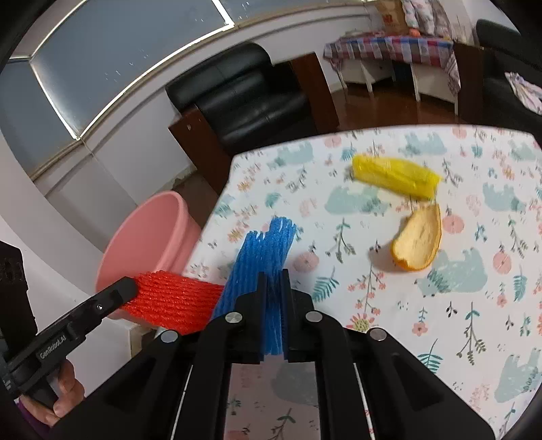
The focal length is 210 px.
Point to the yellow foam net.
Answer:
(394, 176)

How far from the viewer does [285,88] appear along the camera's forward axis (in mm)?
1107

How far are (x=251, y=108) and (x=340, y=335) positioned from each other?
128.0 centimetres

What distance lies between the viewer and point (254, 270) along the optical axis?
13.2 centimetres

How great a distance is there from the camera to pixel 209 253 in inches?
9.06

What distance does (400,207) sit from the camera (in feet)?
0.546

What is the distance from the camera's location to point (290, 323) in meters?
0.079

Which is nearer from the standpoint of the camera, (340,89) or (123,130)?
(123,130)

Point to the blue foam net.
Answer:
(267, 250)

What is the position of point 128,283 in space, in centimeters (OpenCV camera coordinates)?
(-11.7, 4.9, 13.6)

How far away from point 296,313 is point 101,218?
1.642 metres

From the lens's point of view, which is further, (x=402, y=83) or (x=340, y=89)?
(x=340, y=89)

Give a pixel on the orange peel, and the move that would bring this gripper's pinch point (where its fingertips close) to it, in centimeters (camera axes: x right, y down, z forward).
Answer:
[418, 242], offset (10.9, -2.2, -0.1)

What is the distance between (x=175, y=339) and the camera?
0.062 meters

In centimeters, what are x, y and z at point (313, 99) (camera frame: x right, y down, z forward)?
(23.6, -71.2, 103.5)

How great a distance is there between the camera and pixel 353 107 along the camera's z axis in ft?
4.544

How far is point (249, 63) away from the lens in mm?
1208

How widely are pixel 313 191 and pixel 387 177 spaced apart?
0.084 metres

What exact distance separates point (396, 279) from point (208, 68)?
1.669 meters
